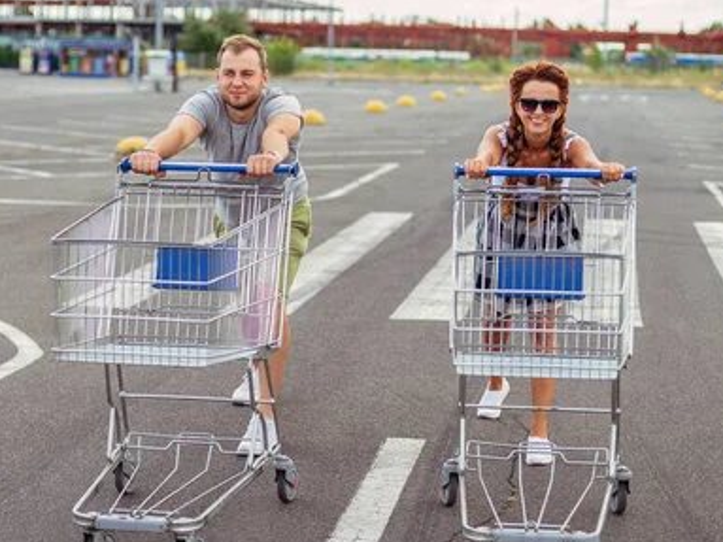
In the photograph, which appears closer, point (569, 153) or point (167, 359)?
point (167, 359)

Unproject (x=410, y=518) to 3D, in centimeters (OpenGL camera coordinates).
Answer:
(19, -95, -563)

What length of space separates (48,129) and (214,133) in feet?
82.0

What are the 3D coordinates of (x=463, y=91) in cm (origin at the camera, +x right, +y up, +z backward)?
(464, 818, -6685)

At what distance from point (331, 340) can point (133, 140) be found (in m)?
15.5

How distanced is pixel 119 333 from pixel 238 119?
1.29 meters

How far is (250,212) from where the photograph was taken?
6.01 meters

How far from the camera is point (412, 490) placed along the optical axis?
19.8 ft

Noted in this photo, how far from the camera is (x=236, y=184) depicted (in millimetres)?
5860

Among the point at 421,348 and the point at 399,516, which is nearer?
the point at 399,516

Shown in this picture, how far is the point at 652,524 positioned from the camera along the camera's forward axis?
5.63m

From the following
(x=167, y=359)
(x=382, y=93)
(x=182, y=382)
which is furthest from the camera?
(x=382, y=93)

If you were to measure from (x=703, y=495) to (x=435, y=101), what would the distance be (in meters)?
48.4

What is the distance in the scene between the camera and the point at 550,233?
19.6 ft

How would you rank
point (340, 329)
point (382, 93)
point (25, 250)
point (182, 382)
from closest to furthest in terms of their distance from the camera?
1. point (182, 382)
2. point (340, 329)
3. point (25, 250)
4. point (382, 93)

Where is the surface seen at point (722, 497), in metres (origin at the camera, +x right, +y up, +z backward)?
(1.46, -0.92, -5.96)

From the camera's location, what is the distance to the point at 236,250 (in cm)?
527

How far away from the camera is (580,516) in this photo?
18.7 ft

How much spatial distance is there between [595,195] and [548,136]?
23.8 inches

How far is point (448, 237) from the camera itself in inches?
558

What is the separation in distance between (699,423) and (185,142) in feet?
9.66

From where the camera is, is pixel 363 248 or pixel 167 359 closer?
pixel 167 359

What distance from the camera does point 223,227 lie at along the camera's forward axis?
6.28 metres
